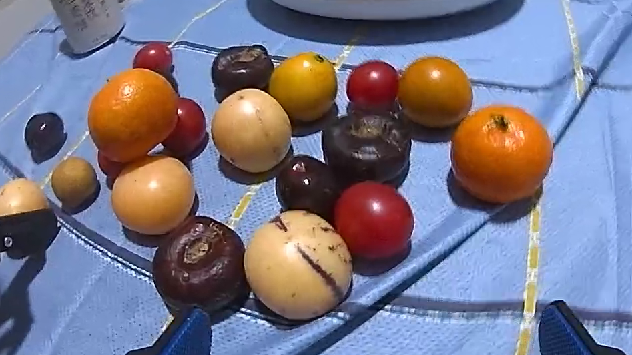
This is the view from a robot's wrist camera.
Does the red tomato at column 372, row 216 measure wider than 3 inches across?
Answer:
no
Determine the distance from the large orange at column 501, row 148 to the dark fruit at column 197, row 268.
Answer:
The large orange at column 501, row 148 and the dark fruit at column 197, row 268 sit about 5.1 inches from each other.
From this vantage point, how far off is the dark fruit at column 197, row 268?
Answer:
From the viewpoint of this photo, the dark fruit at column 197, row 268 is 5.8 inches away.
